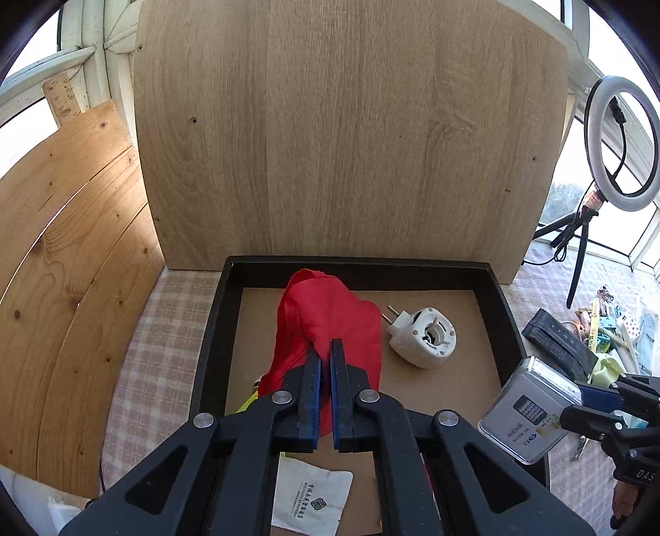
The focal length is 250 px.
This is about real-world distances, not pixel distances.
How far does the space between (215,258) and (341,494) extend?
318mm

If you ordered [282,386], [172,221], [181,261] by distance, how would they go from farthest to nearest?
[181,261]
[172,221]
[282,386]

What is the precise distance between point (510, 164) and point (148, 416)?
0.521 m

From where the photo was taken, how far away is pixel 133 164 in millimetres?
263

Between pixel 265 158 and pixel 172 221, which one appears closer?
pixel 265 158

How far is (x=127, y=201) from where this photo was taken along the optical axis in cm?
26.1

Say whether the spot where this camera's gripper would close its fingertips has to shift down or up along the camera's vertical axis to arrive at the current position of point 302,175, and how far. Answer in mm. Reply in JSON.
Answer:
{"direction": "up", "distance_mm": 146}

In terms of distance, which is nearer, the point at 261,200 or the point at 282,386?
the point at 282,386

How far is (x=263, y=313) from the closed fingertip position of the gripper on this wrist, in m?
0.183

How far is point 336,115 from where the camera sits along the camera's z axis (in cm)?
21.5

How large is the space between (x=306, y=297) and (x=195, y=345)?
0.717ft

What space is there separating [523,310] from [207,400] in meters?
0.447

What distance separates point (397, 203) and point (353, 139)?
8.9cm

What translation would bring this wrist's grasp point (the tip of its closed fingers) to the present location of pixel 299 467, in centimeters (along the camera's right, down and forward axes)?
(-2.4, 13.3, 4.9)

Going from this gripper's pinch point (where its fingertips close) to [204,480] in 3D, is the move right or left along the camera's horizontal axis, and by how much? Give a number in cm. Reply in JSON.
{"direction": "left", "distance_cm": 3.2}

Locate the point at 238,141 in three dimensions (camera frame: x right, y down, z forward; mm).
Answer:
(-93, -147, 230)

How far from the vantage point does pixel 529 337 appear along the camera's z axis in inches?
10.94

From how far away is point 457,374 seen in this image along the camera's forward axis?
25.3 centimetres

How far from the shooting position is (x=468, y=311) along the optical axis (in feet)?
1.017

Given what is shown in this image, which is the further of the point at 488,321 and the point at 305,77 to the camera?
the point at 488,321

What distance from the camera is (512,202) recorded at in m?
0.258

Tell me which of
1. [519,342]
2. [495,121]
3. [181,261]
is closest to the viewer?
[495,121]

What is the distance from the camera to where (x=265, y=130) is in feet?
0.735

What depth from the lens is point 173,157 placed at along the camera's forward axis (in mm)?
234

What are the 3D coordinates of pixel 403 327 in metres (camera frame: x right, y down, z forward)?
(0.079, 0.049, 0.246)

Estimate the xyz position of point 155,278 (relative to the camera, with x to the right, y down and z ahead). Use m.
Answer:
(-0.256, -0.002, 0.318)

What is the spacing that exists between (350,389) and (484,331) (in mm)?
291
